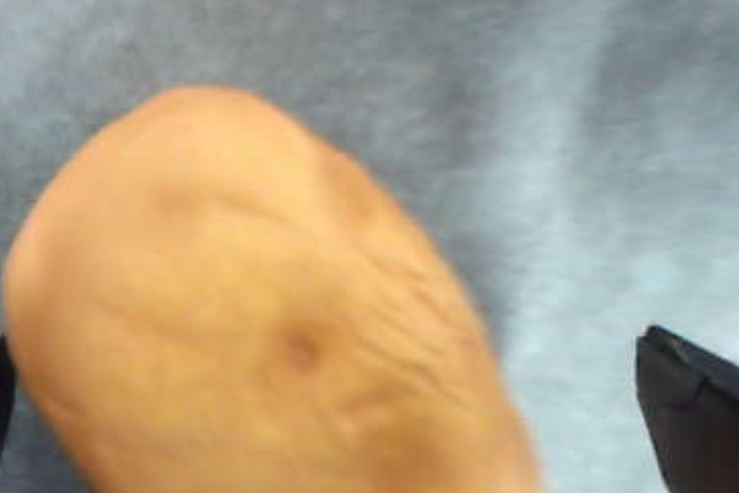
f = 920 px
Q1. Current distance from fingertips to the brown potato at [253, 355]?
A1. 2.4 cm

